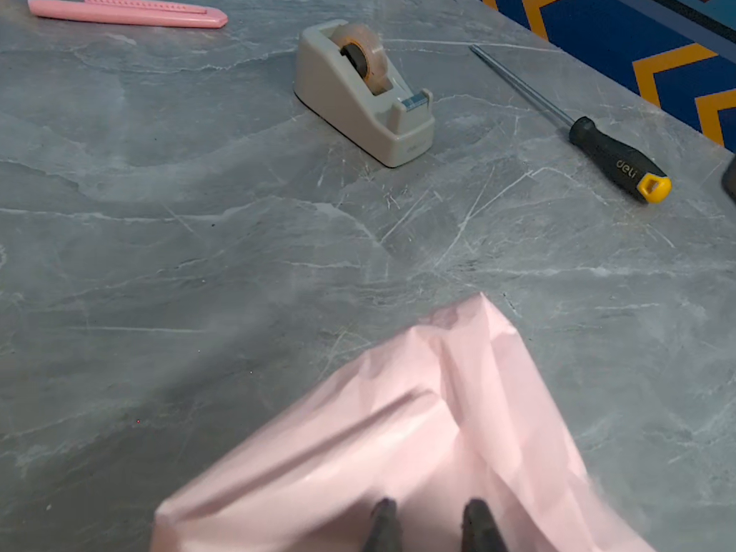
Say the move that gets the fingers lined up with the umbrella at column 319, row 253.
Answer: This photo doesn't show any umbrella.
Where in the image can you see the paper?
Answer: column 351, row 457
